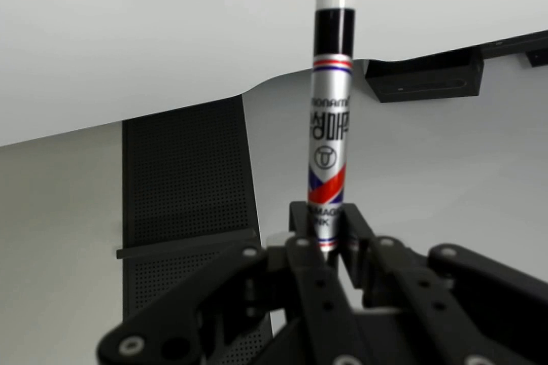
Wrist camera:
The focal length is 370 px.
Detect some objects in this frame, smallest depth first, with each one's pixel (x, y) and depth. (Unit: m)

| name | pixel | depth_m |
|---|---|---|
| black plastic box | [458, 73] | 0.705 |
| black perforated panel | [187, 174] | 0.903 |

